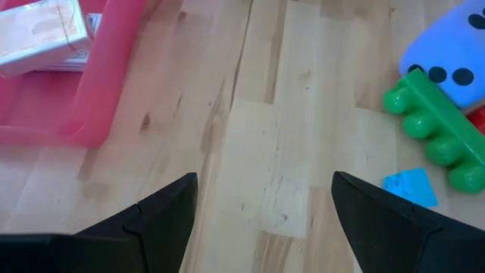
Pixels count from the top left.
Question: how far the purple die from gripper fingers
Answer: Around 22.8cm

